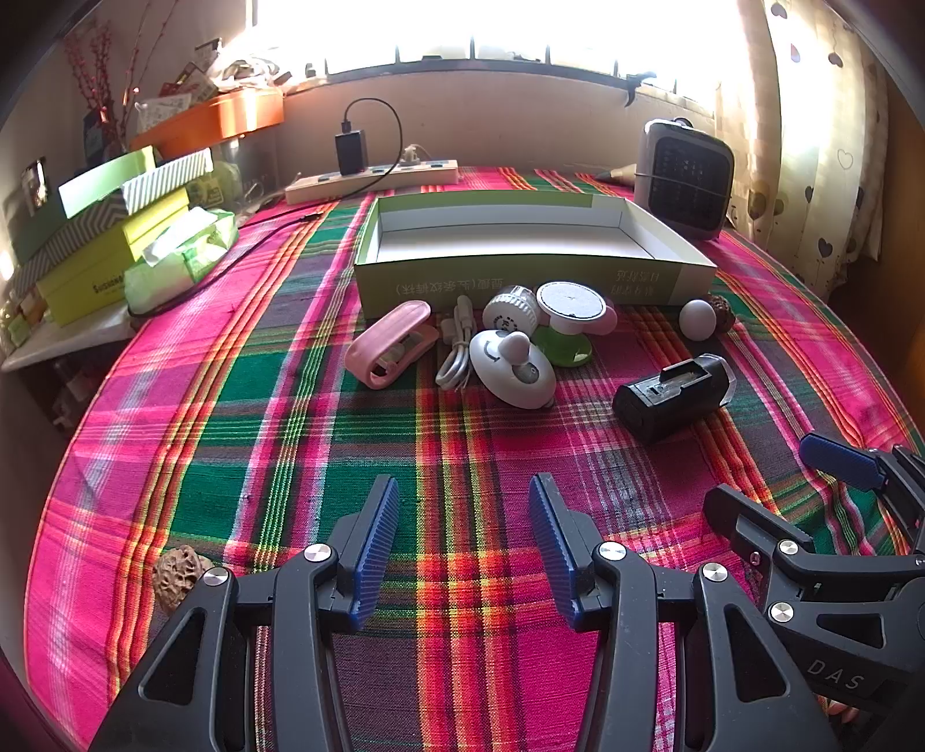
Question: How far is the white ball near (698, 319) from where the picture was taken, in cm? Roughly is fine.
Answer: 18 cm

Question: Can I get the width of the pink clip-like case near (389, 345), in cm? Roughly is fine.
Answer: 3 cm

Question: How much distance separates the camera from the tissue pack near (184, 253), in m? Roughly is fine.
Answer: 0.23 m

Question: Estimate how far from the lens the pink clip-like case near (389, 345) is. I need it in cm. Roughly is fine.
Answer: 15 cm

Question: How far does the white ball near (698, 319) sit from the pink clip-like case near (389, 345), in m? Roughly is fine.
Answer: 0.18 m

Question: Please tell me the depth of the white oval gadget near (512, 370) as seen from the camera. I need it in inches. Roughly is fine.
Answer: 6 in

